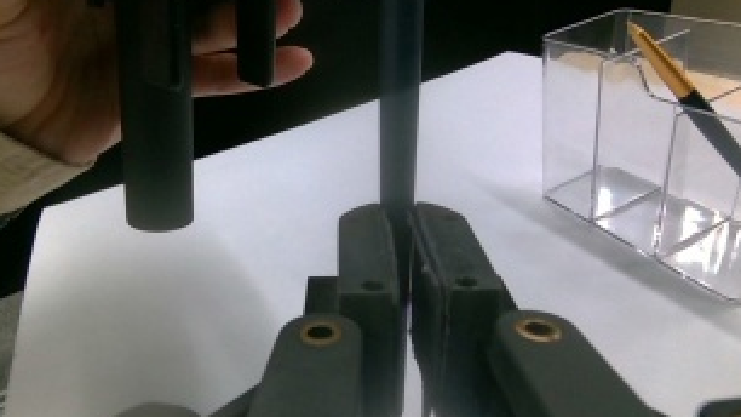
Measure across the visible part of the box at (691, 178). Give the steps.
Real size: about 12.2 cm
Opposite edges: (679, 275), (712, 22)
Size in the image = sqrt((712 - 679)^2 + (275 - 22)^2) = 255 px
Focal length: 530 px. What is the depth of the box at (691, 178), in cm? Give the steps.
Depth = focal length * real size / size in the image = 530 * 12.2 / 255 = 25.4 cm
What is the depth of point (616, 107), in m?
0.249
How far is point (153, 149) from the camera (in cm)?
17.5
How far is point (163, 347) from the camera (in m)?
0.281
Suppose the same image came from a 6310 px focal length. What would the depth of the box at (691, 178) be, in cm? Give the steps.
Depth = focal length * real size / size in the image = 6310 * 12.2 / 255 = 301.9 cm
